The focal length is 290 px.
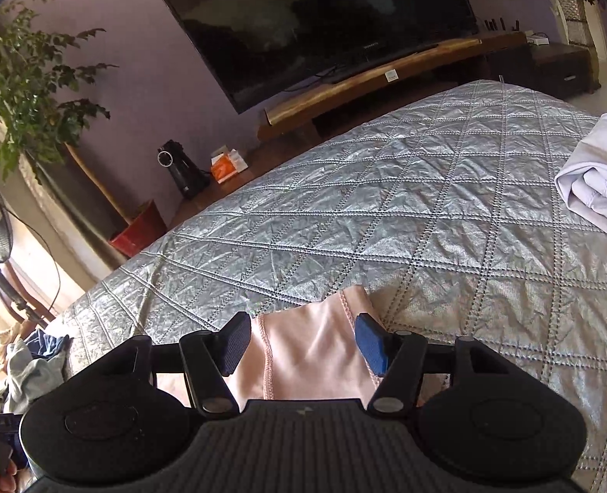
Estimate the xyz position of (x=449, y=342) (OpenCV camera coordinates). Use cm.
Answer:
(8.1, 5.3, 13.9)

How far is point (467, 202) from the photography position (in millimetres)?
206

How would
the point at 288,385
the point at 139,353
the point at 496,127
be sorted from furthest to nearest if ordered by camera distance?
the point at 496,127, the point at 288,385, the point at 139,353

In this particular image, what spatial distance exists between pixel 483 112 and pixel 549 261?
26.6cm

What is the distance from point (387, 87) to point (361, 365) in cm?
99.1

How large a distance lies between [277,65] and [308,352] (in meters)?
0.977

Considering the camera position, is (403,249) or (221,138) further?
(221,138)

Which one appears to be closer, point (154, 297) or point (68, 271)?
point (154, 297)

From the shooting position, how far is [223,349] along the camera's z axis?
3.73 inches

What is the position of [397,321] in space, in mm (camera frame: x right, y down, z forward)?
(57, 46, 167)

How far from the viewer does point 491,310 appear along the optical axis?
0.449 ft

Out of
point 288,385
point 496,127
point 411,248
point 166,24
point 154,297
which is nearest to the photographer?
point 288,385

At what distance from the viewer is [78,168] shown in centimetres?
109.9

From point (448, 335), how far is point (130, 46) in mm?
1500

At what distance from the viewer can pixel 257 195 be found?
0.404 m

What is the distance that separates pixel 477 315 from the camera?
0.141 metres

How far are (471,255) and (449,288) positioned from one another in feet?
0.102

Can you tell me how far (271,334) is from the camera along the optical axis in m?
0.183

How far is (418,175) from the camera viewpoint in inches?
10.44

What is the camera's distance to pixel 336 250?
0.244m

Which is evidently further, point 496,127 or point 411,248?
point 496,127

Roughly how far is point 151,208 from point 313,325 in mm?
1041

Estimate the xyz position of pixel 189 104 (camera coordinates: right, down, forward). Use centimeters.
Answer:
(-51.6, -65.0, 112.9)
